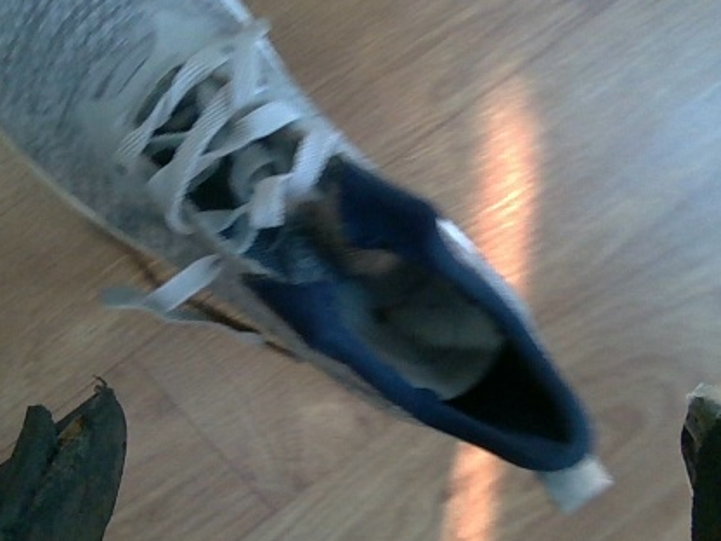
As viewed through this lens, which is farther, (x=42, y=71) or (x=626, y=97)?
(x=626, y=97)

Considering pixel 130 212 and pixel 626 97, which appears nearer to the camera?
pixel 130 212

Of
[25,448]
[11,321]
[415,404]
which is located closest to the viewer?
[25,448]

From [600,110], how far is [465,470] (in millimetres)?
189

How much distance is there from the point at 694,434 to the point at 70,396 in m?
0.27

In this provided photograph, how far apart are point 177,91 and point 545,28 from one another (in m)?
0.19

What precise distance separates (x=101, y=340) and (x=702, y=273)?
30.1 centimetres

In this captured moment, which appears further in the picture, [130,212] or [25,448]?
[130,212]

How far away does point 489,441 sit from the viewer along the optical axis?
211 millimetres

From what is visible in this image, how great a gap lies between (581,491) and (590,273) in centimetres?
15.9

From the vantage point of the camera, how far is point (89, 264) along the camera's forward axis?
0.966 feet

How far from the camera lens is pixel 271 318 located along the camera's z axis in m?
0.20

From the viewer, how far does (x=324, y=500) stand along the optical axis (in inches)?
13.11

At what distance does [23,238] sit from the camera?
0.938 feet

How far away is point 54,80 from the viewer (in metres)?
0.24

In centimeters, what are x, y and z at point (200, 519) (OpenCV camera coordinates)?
(-7.5, 11.6, 32.1)

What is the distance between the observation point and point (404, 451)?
0.34 m

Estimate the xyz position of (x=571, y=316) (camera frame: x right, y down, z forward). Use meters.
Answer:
(0.106, 0.023, 0.353)

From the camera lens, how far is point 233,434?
0.32m

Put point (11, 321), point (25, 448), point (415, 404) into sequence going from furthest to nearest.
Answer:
point (11, 321), point (415, 404), point (25, 448)

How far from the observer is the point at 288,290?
0.19 m

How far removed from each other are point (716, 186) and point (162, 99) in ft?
0.94

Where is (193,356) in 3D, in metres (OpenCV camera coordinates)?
(-0.075, 0.039, 0.309)
